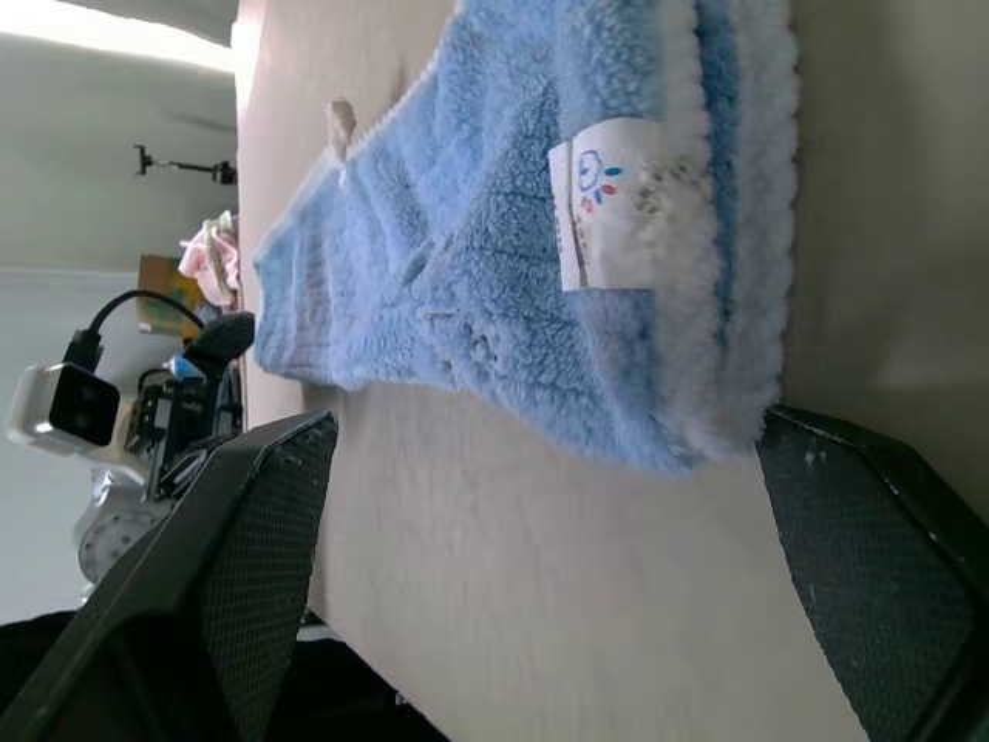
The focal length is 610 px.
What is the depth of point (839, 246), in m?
0.089
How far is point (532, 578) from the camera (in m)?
0.180
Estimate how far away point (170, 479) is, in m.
0.342
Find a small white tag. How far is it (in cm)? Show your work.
Position in the image: (611, 203)
Edges: (602, 122), (612, 288)
Span in the image = √((612 − 602)² + (288 − 122)²) = 166 px
Real span ≈ 2.4 cm
Distance = focal length × real span / span in the image = 610 × 2.4 / 166 = 8.8 cm
